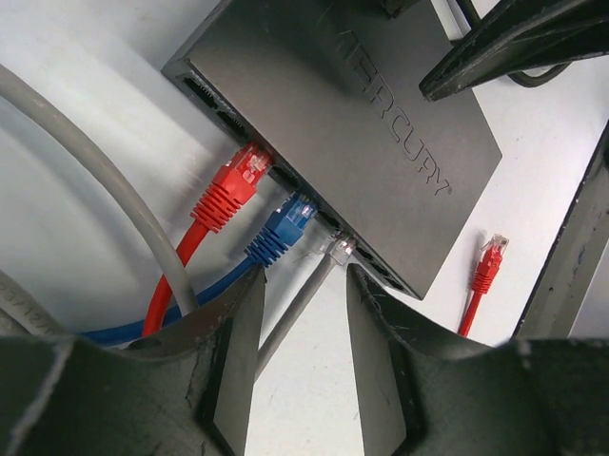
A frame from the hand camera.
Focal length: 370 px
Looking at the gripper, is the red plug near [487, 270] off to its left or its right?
Right
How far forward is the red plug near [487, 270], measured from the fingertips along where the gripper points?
Approximately 6.3 centimetres
